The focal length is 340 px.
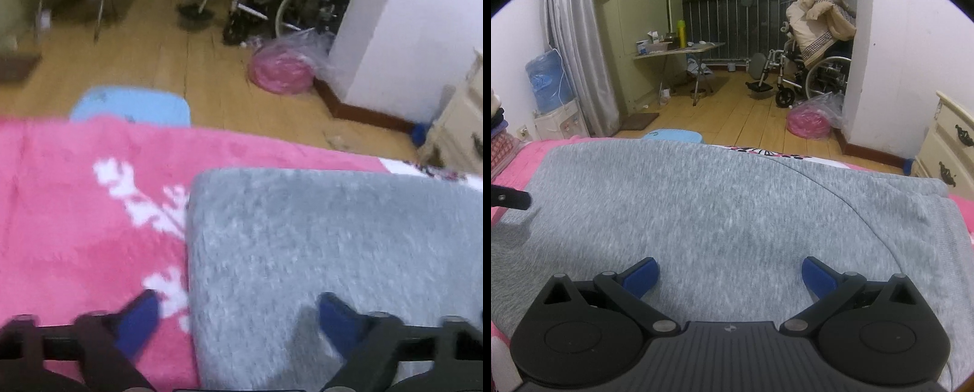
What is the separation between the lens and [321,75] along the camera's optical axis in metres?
1.324

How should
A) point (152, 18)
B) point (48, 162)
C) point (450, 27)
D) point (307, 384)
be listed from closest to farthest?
1. point (307, 384)
2. point (48, 162)
3. point (450, 27)
4. point (152, 18)

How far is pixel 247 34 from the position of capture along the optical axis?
1.579 meters

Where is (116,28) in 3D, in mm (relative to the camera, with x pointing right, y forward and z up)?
(-632, 1518, 865)

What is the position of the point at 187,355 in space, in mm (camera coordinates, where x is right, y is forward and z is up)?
(-25, 144, -73)

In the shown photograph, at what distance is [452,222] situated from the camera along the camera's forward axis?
0.216 meters

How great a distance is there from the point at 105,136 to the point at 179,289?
0.128 meters

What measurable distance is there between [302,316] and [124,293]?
8.7 centimetres

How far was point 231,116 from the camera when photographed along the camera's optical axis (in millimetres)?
1163

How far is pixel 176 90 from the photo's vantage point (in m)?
1.210

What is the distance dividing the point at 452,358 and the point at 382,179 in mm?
145

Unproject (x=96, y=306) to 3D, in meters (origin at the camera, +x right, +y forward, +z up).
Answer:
(-0.070, 0.149, -0.053)

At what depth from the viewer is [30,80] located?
1.088m

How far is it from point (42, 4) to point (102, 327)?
1906 millimetres

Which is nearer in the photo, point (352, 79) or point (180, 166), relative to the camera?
point (180, 166)

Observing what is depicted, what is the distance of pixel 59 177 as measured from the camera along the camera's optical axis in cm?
19.4

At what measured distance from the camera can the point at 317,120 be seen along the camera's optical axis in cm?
128.5

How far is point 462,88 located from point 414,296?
1.214m

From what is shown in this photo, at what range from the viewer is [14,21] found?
3.920ft

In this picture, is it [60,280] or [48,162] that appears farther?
[48,162]

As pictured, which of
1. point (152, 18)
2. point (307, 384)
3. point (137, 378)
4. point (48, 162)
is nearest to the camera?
point (137, 378)

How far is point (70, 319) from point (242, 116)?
3.587 ft

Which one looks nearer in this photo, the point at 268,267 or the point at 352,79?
the point at 268,267
